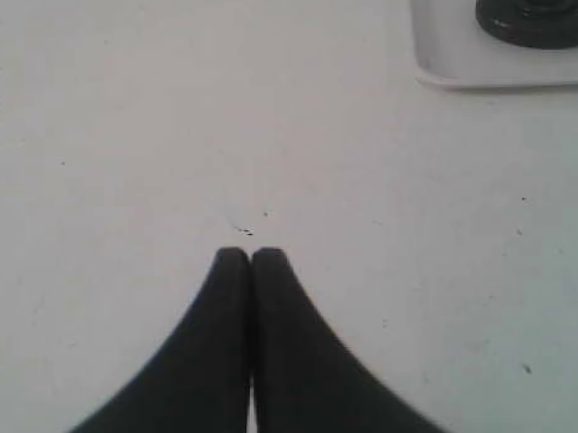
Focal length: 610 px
Q: How far is the white tray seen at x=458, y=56 from the end effector fingertips in centimetres? Leave out the unit.
A: 35.6
